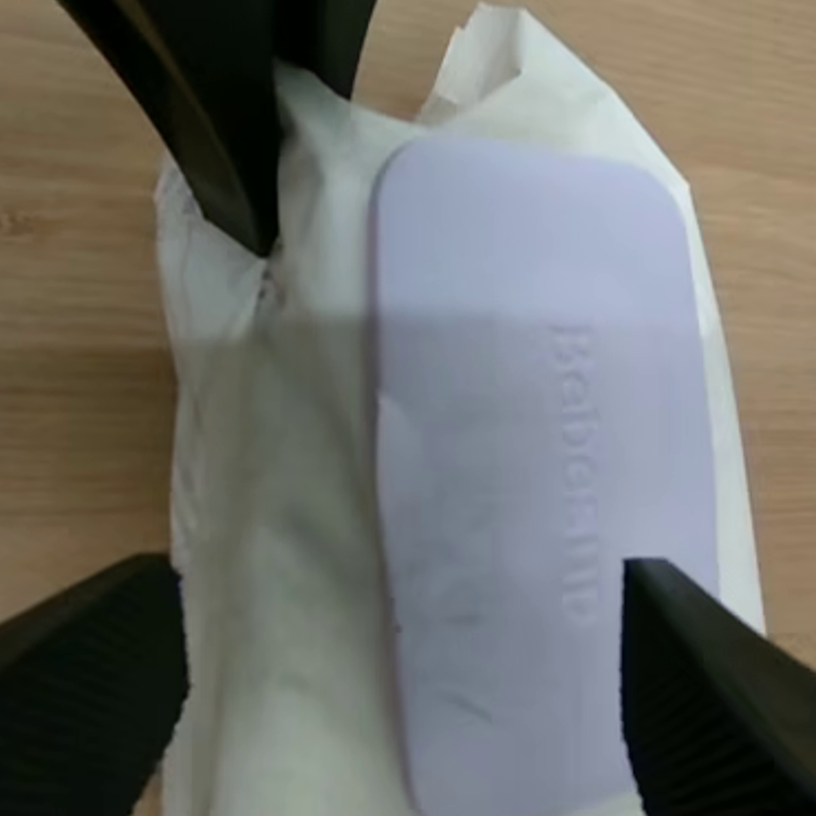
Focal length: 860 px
**What's the overall length of the shut lid? [centimeters]**
11.5

**What depth does the camera see the shut lid at? [centimeters]**
14.4

